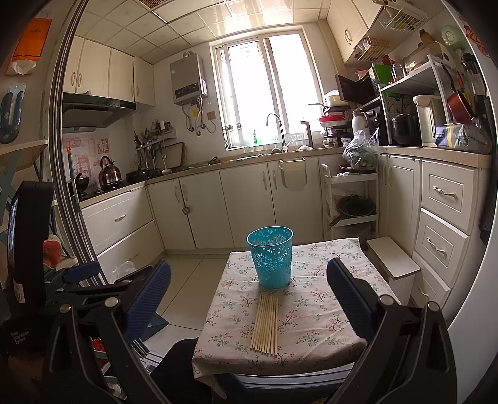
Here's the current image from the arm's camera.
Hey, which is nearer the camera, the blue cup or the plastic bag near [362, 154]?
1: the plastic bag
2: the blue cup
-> 2
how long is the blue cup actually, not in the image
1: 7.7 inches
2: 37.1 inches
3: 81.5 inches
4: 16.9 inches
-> 1
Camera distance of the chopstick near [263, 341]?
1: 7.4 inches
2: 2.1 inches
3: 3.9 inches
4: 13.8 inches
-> 4
